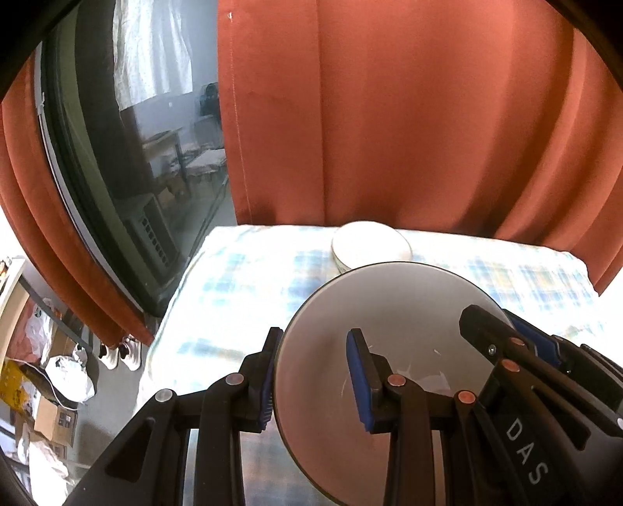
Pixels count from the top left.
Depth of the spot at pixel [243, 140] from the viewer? 36.8cm.
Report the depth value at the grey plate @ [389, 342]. 13.9cm.
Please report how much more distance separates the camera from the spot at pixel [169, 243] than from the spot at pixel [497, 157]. 99.8cm.
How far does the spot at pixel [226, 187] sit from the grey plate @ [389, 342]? 204.8cm.
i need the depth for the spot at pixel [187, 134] 161.7cm.
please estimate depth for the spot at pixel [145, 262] 106.7cm.
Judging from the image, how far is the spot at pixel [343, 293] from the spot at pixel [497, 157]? 45.7cm.
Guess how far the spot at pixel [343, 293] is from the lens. 12.0cm.
